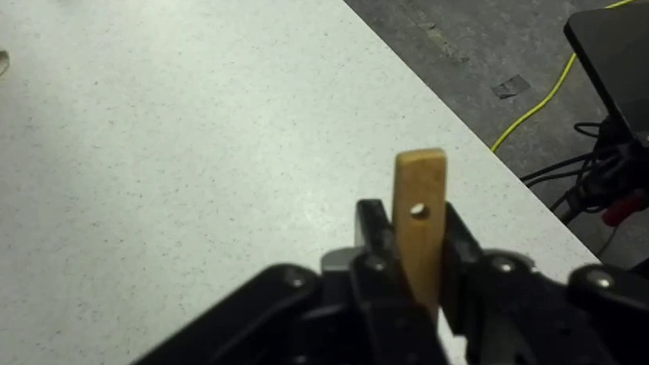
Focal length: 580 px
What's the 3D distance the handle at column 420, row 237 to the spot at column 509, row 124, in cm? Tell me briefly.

Roughly 149.0 centimeters.

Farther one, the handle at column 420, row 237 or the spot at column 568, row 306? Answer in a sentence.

The handle at column 420, row 237 is more distant.

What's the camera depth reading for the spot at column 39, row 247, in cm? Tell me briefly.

Approximately 38.1 centimeters.

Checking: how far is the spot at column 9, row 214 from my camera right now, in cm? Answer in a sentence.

The camera is 39.0 centimeters from the spot at column 9, row 214.

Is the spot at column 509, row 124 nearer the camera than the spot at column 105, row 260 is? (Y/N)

N

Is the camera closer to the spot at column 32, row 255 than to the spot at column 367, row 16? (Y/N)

Y

